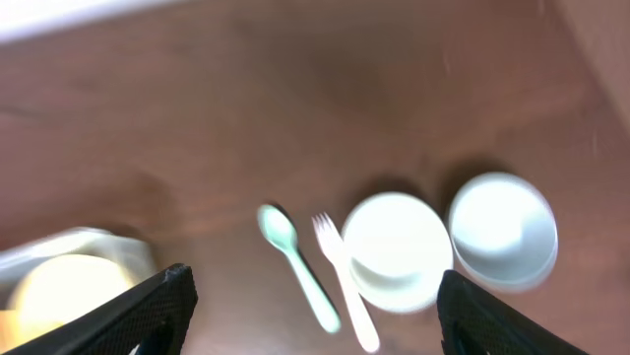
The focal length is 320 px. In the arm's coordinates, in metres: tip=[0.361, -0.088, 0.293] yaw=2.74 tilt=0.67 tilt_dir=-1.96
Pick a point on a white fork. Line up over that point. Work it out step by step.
White fork: pixel (329, 238)
Where the gripper would land: (313, 264)
Offset right in the image: about 0.018 m
Offset up in the image: about 0.032 m
Image right, in the arm's axes = (cos(yaw), sin(yaw)) = (cos(2.74), sin(2.74)) = (-0.920, 0.391)
Image up, in the arm's axes = (-sin(yaw), cos(yaw)) = (-0.391, -0.920)
Move = offset right * image right + offset up * image up = 0.018 * (-0.920, 0.391) + 0.032 * (-0.391, -0.920) = (-0.029, -0.022) m
New position = tip + move = (0.361, -0.088) + (-0.029, -0.022) = (0.332, -0.110) m
Length of the move = sqrt((-0.029)^2 + (-0.022)^2) = 0.036 m
Already lined up (within 0.02 m)? 0.036 >= 0.02, so no
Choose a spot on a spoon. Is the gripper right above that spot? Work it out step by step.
Spoon: pixel (277, 227)
Where the gripper would land: (313, 264)
Offset right in the image: about -0.045 m
Offset up in the image: about 0.043 m
Image right, in the arm's axes = (cos(yaw), sin(yaw)) = (cos(2.74), sin(2.74)) = (-0.920, 0.391)
Image up, in the arm's axes = (-sin(yaw), cos(yaw)) = (-0.391, -0.920)
Move = offset right * image right + offset up * image up = -0.045 * (-0.920, 0.391) + 0.043 * (-0.391, -0.920) = (0.025, -0.057) m
New position = tip + move = (0.361, -0.088) + (0.025, -0.057) = (0.386, -0.145) m
Length of the move = sqrt(0.025^2 + (-0.057)^2) = 0.062 m
Lined up (within 0.02 m)? 0.062 >= 0.02, so no
